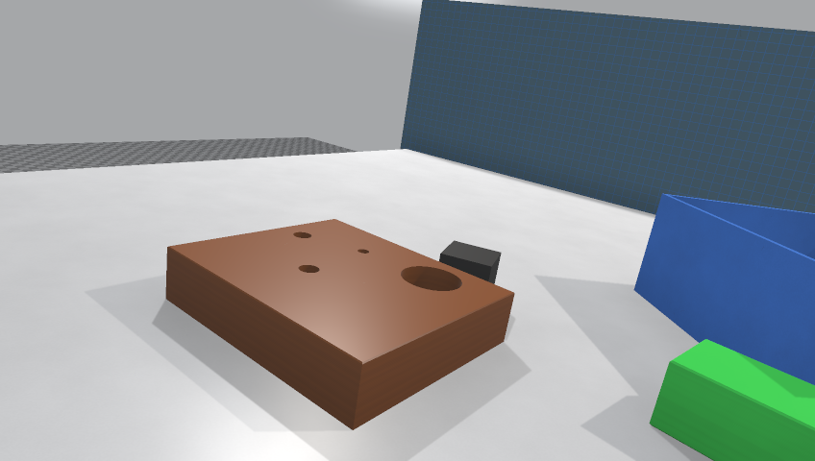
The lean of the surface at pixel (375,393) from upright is 0 degrees.
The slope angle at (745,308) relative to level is 90 degrees.
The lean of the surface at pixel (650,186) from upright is 0 degrees.
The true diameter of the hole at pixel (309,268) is 1 centimeter.
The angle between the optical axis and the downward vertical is 73 degrees.
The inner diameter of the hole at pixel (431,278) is 3 centimeters.
